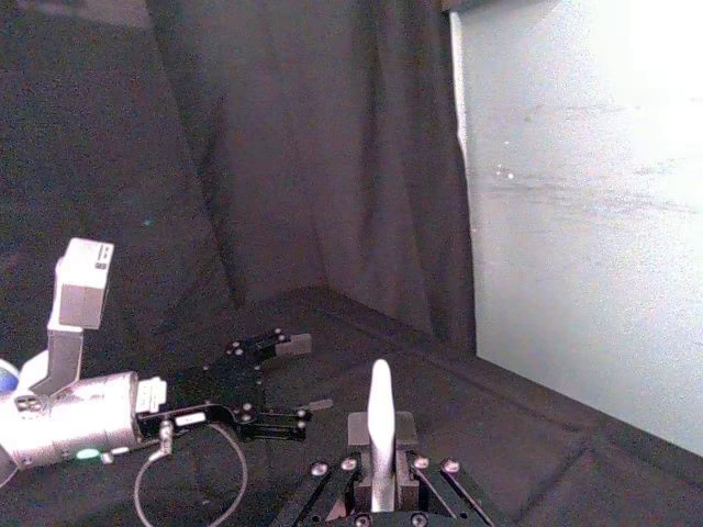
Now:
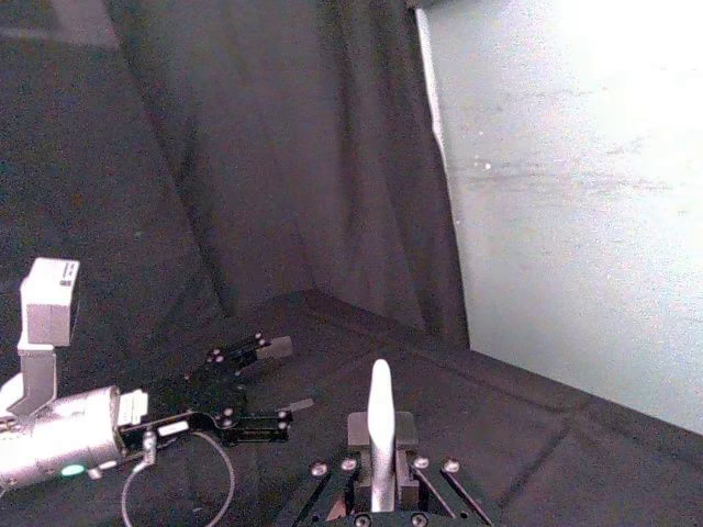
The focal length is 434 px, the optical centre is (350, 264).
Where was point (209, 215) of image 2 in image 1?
[227, 205]
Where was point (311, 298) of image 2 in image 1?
[323, 295]
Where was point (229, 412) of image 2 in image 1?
[248, 407]
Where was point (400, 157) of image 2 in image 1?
[422, 160]
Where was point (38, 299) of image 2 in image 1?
[74, 280]
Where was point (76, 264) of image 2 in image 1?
[110, 247]
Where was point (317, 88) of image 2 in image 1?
[345, 85]
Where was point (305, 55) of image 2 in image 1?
[336, 51]
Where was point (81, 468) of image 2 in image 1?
[96, 452]
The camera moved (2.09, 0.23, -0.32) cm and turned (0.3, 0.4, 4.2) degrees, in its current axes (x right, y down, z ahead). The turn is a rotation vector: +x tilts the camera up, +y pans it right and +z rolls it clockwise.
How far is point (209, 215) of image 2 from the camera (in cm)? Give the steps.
In image 1: (227, 205)
Lens distortion: small
Corrected for the turn = (227, 205) rotated by (-0.3, -0.4, -4.2) degrees = (220, 216)
Disparity in x = 220 - 209 = 11 px
Pixels from centre = 220 - 350 = -130 px
Depth = (focal length · move right - pixels from centre · move ahead) / disparity = (434 · 2.09 - (-130) · (-0.32)) / 11 = (907.06 - 41.6) / 11 = 865.46 / 11 = 78.7 cm
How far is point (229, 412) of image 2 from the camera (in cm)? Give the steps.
In image 1: (248, 407)
Lens distortion: small
Corrected for the turn = (248, 407) rotated by (-0.3, -0.4, -4.2) degrees = (255, 417)
Disparity in x = 255 - 229 = 26 px
Pixels from centre = 255 - 350 = -95 px
Depth = (focal length · move right - pixels from centre · move ahead) / disparity = (434 · 2.09 - (-95) · (-0.32)) / 26 = (907.06 - 30.4) / 26 = 876.66 / 26 = 33.7 cm
